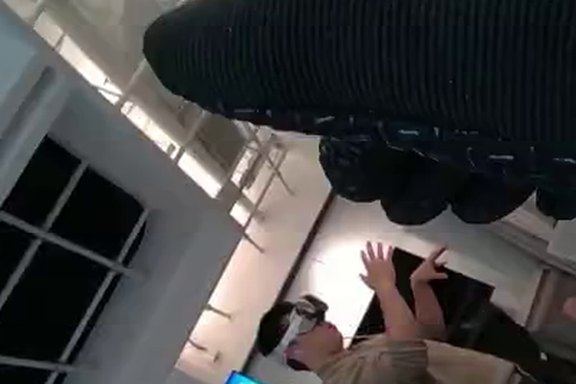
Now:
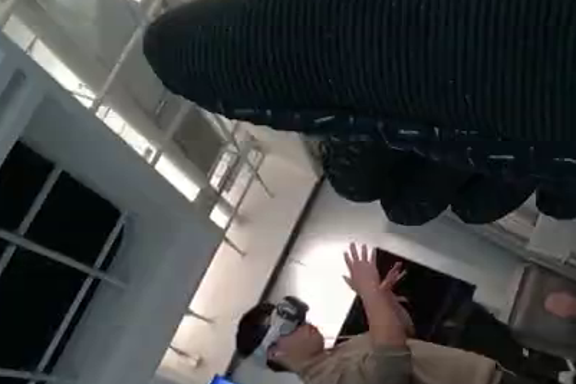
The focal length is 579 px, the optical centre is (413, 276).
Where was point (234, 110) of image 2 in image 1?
on the gripper
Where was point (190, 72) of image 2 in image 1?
on the gripper
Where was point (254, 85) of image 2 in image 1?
on the gripper
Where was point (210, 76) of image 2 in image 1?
on the gripper
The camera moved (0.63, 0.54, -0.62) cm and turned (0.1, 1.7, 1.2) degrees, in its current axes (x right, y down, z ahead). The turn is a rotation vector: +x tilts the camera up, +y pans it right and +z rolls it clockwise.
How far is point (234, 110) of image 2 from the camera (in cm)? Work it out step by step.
Same point in image 1: it moves with the camera, so can't triangulate
Depth by eye ≈ 8.7 cm
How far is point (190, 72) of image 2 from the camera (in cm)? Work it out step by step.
Same point in image 1: it moves with the camera, so can't triangulate
Depth by eye ≈ 8.6 cm
